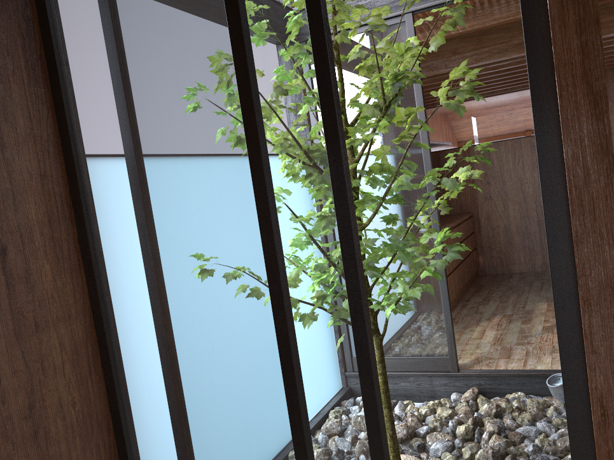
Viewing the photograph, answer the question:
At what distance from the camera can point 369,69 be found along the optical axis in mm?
2340

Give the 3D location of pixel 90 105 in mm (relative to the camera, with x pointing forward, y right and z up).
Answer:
(1895, -718, 412)

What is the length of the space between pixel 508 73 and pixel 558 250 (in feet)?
14.8

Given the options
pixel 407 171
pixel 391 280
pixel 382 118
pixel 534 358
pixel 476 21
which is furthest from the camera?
pixel 476 21

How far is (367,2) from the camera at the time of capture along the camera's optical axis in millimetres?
3541

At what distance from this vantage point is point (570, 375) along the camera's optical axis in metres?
1.38

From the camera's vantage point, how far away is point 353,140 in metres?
2.71

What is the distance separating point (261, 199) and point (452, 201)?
5.45 m

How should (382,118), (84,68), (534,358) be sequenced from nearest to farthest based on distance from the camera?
(84,68) → (382,118) → (534,358)

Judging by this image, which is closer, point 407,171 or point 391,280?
point 407,171

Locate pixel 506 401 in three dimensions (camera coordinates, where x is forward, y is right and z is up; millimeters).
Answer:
(3212, 1151, -992)

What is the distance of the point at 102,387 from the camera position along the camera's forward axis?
1998 millimetres

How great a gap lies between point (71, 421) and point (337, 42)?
1.88 meters

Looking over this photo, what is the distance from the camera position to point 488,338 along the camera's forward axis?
4208 millimetres

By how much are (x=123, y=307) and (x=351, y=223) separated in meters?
0.88

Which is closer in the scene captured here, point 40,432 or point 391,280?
point 40,432

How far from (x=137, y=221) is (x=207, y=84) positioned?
20.3 inches

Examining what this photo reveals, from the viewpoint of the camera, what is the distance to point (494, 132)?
6510mm

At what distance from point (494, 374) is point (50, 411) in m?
2.61

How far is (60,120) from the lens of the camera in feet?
6.36

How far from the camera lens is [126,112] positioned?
1835 millimetres

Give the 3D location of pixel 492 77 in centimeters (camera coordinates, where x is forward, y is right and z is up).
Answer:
(546, 180, 148)

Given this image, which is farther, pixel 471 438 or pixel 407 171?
pixel 471 438
